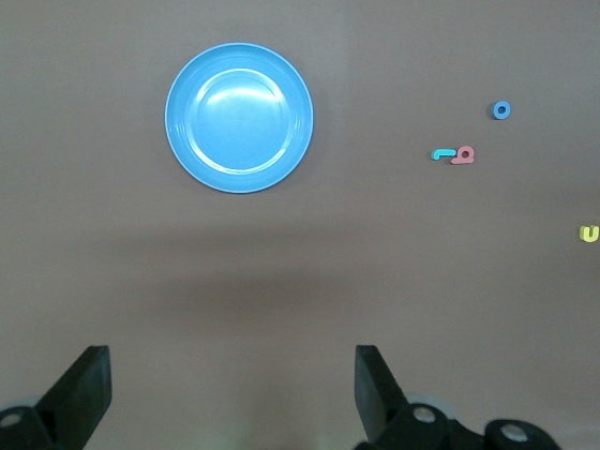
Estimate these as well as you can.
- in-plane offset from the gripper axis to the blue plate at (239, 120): Left 0.019 metres, up 0.132 metres.
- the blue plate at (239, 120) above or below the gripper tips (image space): Above.
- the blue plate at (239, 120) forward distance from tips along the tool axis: 0.422 metres.
